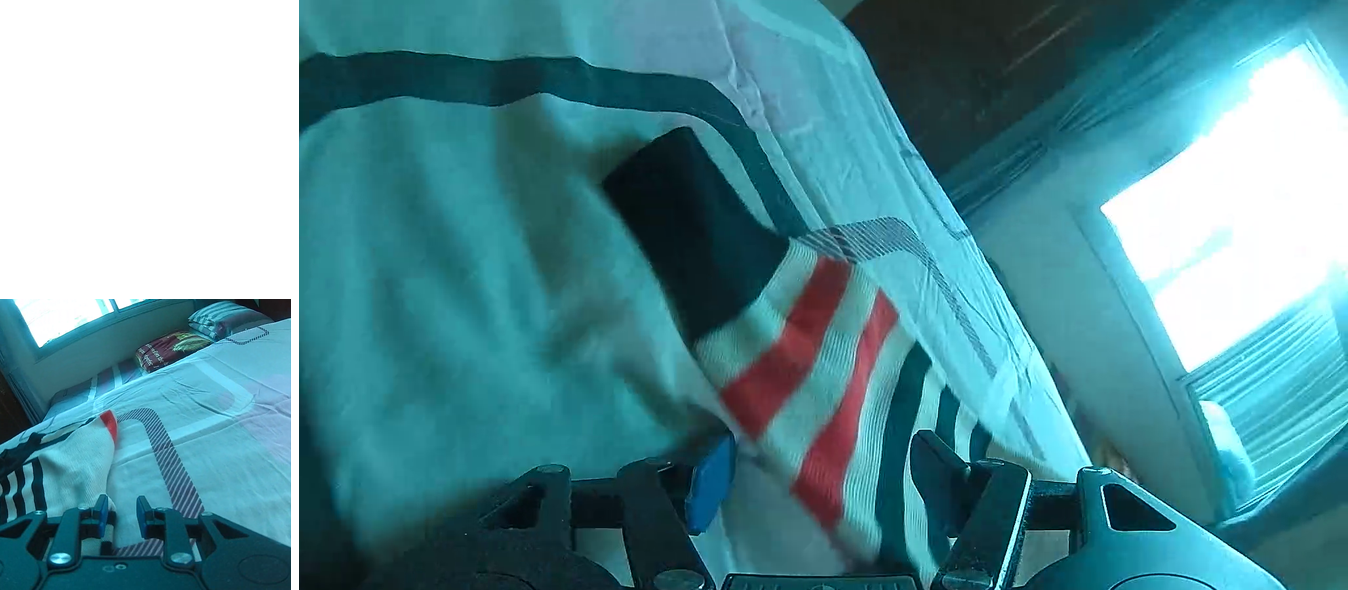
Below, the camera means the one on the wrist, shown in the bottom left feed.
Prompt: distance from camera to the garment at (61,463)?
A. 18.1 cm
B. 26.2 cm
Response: B

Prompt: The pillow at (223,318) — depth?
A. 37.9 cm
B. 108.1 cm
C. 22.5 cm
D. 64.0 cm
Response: B

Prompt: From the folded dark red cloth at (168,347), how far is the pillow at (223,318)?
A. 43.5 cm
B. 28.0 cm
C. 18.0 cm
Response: A

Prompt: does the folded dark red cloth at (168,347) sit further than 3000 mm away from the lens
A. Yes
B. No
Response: B

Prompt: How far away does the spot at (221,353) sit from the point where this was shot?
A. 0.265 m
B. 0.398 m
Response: B

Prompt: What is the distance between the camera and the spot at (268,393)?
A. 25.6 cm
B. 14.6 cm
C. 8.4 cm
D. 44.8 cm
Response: A

